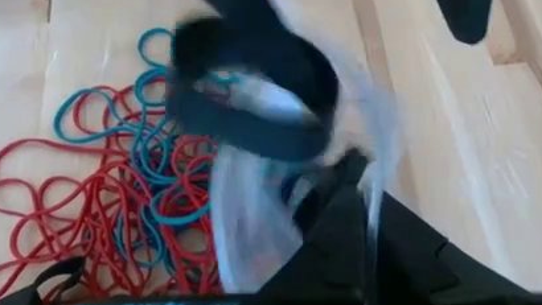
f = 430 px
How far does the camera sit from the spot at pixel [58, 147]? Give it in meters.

about 0.285 m

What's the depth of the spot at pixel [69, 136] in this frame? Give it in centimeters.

about 28.8 cm

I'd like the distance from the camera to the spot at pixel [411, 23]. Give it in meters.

about 0.300 m

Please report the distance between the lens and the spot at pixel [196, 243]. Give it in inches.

about 9.7 in

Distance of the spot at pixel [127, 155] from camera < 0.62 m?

yes

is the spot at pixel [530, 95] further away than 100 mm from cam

yes

